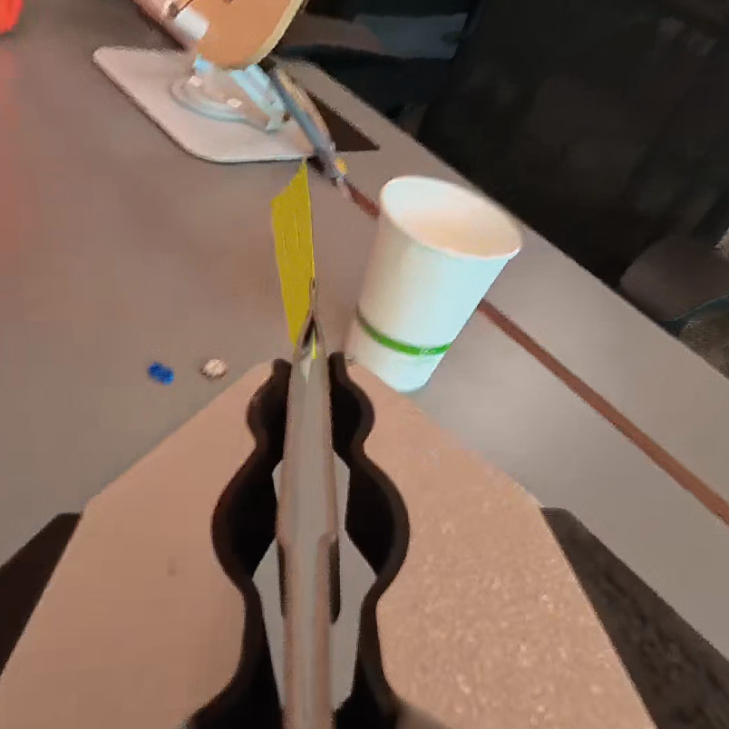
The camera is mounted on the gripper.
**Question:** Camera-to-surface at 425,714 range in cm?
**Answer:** 6.7 centimeters

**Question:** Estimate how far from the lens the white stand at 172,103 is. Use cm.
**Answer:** 71.6 centimeters

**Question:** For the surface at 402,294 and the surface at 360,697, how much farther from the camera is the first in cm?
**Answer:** 13.6 centimeters

